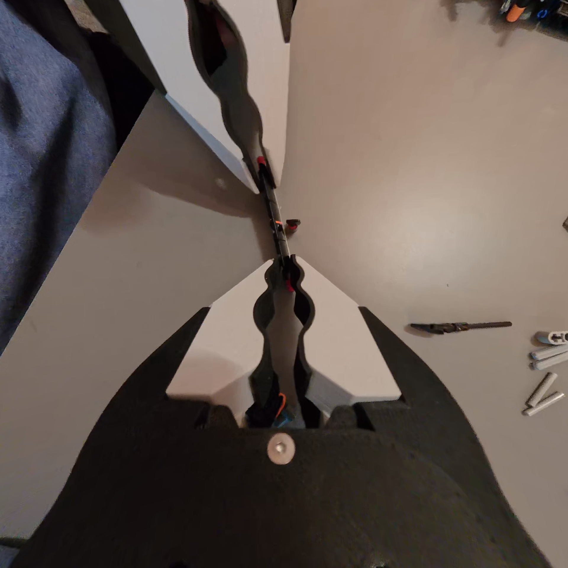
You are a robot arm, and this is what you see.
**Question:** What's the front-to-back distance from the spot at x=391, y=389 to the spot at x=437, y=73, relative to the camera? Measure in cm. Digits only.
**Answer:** 10.7

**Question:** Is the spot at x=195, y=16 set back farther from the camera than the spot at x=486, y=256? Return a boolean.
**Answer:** False

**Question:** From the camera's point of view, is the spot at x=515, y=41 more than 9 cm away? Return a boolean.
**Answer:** True

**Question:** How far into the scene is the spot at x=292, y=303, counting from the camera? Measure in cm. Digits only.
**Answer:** 16.3

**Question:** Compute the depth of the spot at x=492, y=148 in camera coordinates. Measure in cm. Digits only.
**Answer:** 16.3

